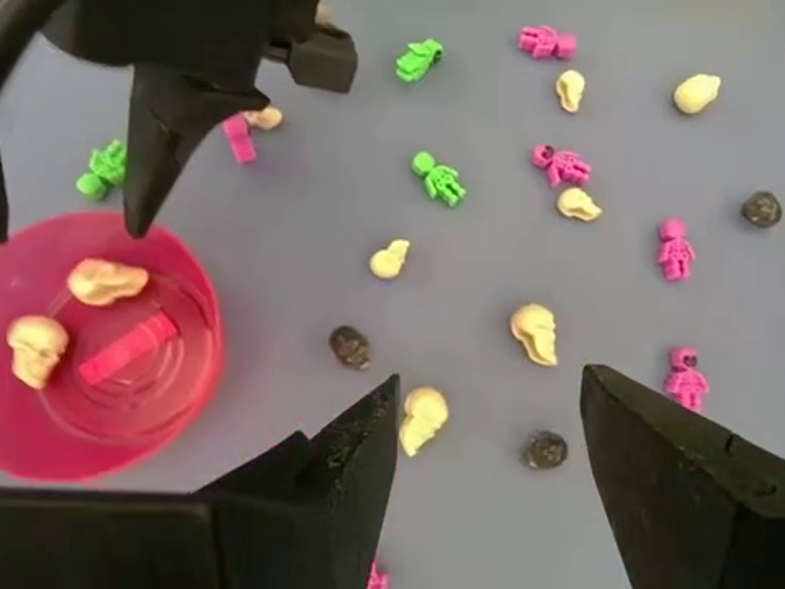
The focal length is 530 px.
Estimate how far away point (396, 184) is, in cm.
30.3
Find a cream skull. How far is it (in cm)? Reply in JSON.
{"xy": [38, 337], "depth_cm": 25.0}
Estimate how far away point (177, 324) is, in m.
0.275
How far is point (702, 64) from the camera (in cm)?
34.2
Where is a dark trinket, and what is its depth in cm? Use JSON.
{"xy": [350, 346], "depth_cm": 26.9}
